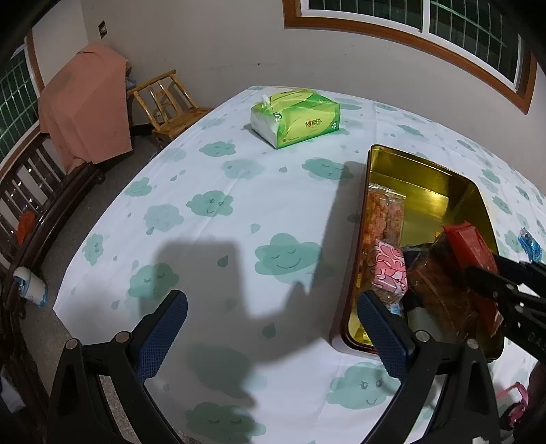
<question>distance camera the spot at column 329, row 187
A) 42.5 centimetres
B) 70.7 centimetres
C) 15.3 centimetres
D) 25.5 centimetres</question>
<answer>D</answer>
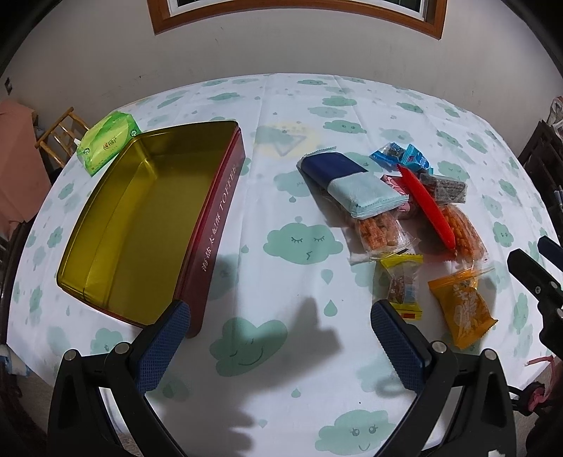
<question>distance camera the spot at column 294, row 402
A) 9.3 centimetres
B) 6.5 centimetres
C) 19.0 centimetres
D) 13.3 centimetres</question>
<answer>D</answer>
